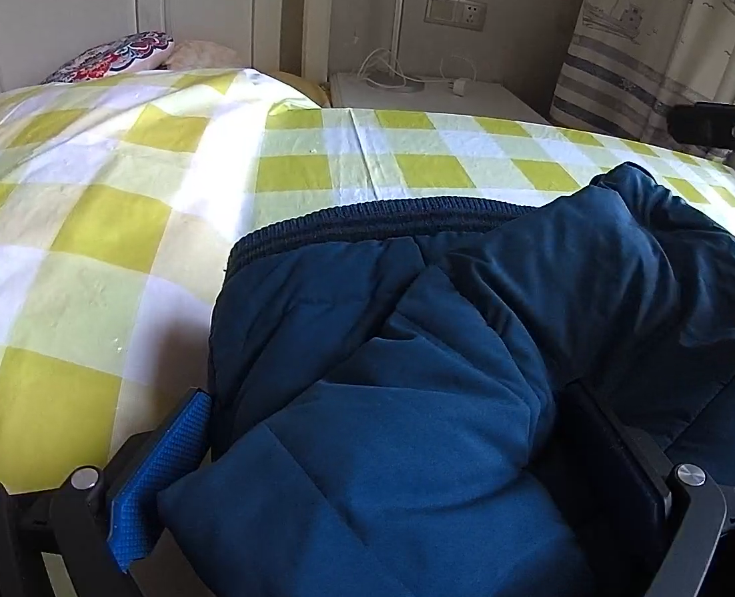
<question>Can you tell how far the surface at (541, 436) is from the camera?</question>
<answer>94 mm</answer>
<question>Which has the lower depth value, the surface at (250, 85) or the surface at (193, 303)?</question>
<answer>The surface at (193, 303)</answer>
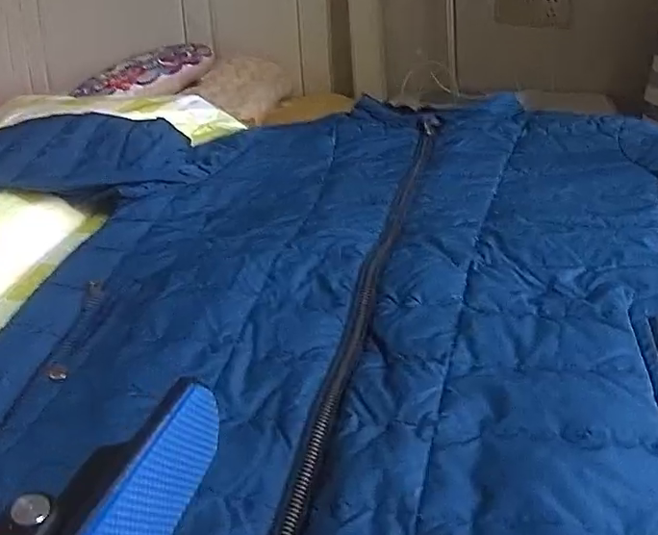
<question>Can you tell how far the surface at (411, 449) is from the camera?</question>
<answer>235 mm</answer>
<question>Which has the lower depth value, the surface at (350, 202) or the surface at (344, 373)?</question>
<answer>The surface at (344, 373)</answer>
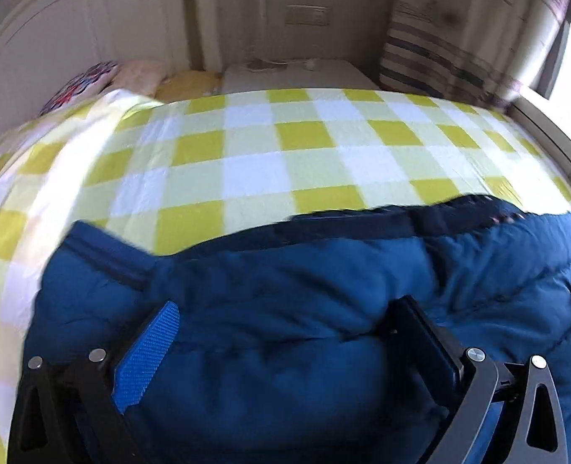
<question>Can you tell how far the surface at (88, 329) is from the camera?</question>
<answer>96 mm</answer>
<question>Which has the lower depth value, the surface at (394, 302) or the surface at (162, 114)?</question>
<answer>The surface at (394, 302)</answer>
